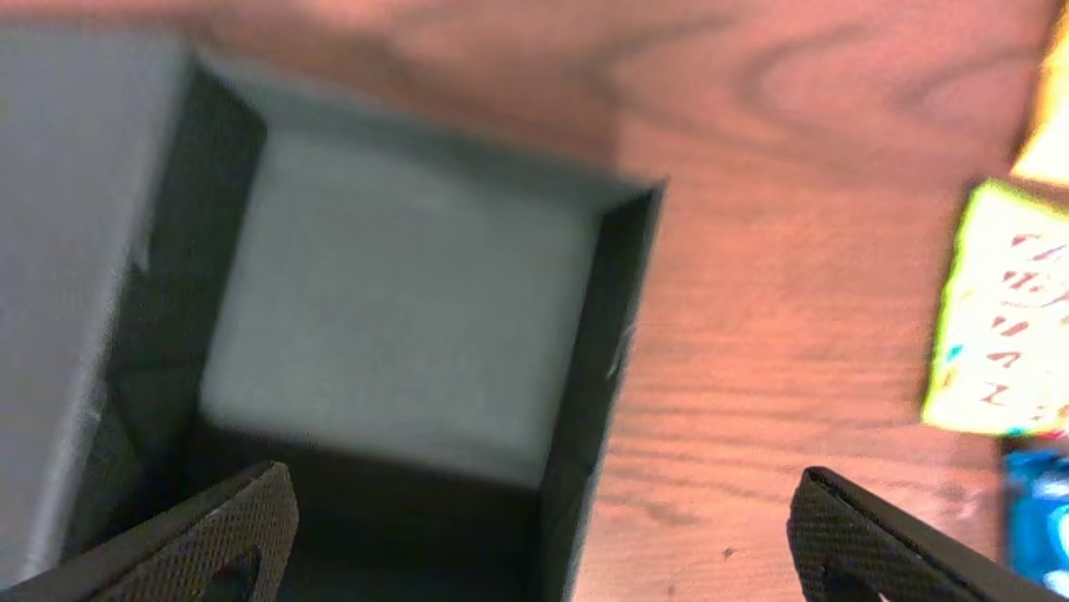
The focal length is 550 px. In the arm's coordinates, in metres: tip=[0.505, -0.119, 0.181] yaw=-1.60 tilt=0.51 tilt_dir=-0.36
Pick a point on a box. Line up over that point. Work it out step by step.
Box: at (351, 295)
Spot straight below the gripper: (469, 376)
Offset right in the picture ≈ -0.059 m
Offset up in the picture ≈ 0.040 m
Picture right, in the arm's axes = (cos(yaw), sin(yaw)) = (cos(-1.60), sin(-1.60)) = (-0.029, -1.000)
Picture up, in the arm's axes = (-sin(yaw), cos(yaw)) = (1.000, -0.029)
Move = offset right × picture right + offset up × picture up = -0.059 × (-0.029, -1.000) + 0.040 × (1.000, -0.029) = (0.042, 0.058) m
Goal = tip + move = (0.505, -0.119) + (0.042, 0.058) = (0.547, -0.061) m
Length of the move = √(0.042² + 0.058²) = 0.072 m
Lined up already (within 0.02 m)? 0.072 ≥ 0.02, so no
